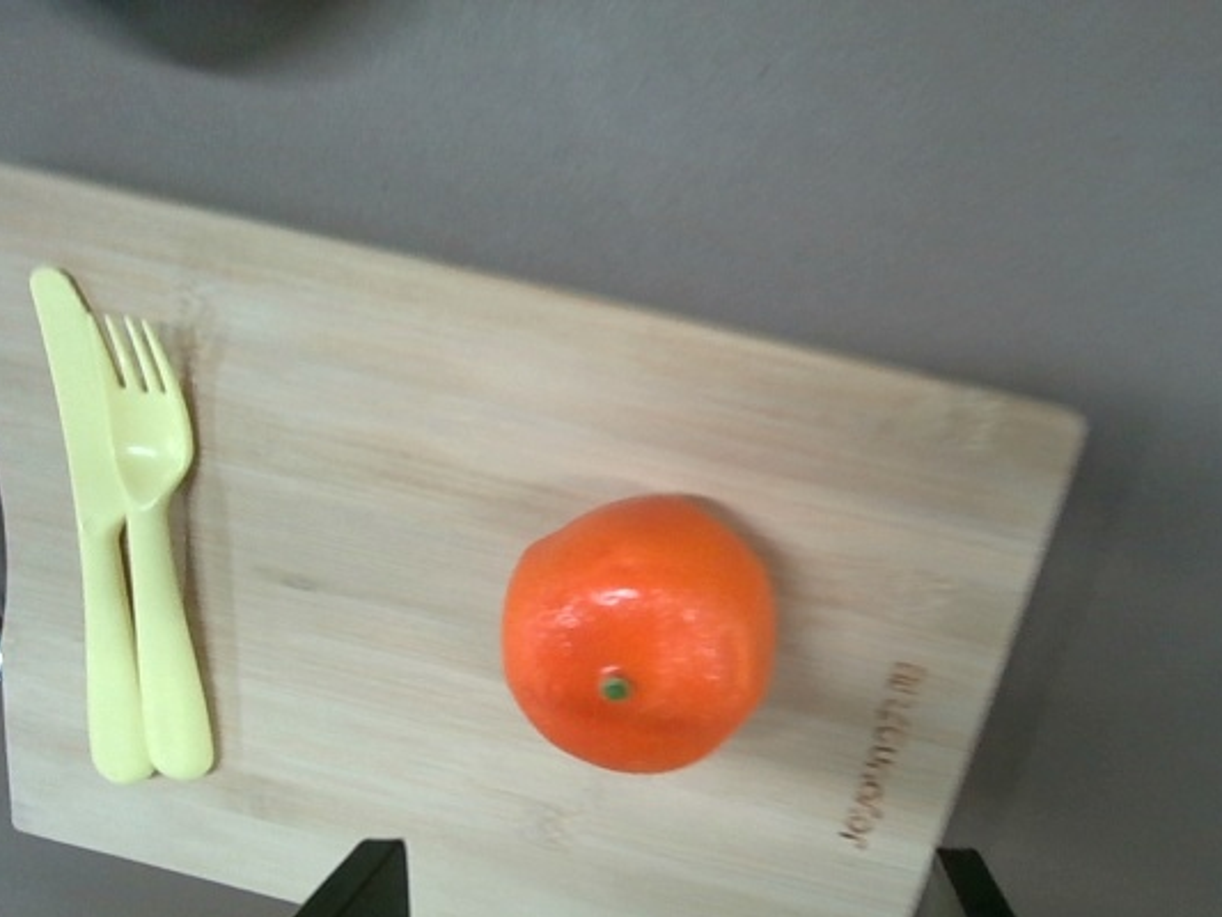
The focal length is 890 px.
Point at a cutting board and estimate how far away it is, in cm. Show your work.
Position in the image: (445, 482)
Edge pixels: (4, 507), (978, 731)
Apparent size = sqrt((978 - 4)^2 + (731 - 507)^2) = 999 px
Actual size: about 32.6 cm
Distance = focal length * actual size / apparent size = 890 * 32.6 / 999 = 29.0 cm
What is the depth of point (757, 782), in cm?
29.6
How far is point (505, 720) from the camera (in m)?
0.30
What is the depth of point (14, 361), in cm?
27.3
